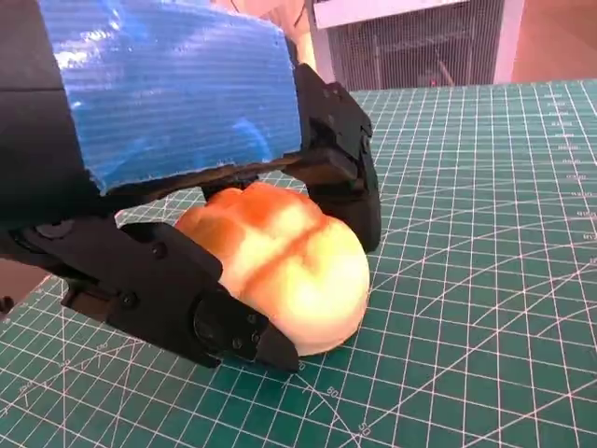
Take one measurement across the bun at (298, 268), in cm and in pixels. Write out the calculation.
Actual span ~ 7.1 cm
Endpoints: (216, 194), (360, 323)
Span in pixels = sqrt((360 - 216)**2 + (323 - 194)**2) = 193 px
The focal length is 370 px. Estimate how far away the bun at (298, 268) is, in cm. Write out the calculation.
Distance from the camera = focal length * actual span / span in pixels = 370 * 7.1 / 193 = 13.6 cm
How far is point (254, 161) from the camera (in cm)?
8.0
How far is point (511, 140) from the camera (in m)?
0.23
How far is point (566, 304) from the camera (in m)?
0.13
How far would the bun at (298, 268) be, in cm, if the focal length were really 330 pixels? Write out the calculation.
Distance from the camera = focal length * actual span / span in pixels = 330 * 7.1 / 193 = 12.1 cm
